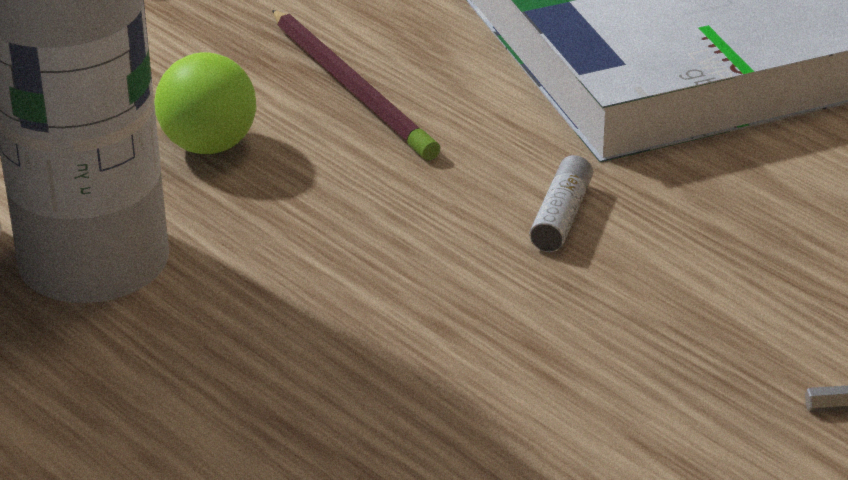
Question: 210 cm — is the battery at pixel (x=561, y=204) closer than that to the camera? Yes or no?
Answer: yes

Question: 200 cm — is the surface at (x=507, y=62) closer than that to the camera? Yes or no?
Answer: yes

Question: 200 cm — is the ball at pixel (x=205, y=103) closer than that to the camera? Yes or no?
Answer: yes

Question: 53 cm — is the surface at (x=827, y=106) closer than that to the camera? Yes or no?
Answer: no

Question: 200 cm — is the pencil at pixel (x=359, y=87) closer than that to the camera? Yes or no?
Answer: yes

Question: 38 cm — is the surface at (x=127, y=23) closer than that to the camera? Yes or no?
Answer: no

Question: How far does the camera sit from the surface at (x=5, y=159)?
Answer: roughly 79.5 cm

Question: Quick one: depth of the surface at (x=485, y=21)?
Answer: roughly 98.5 cm

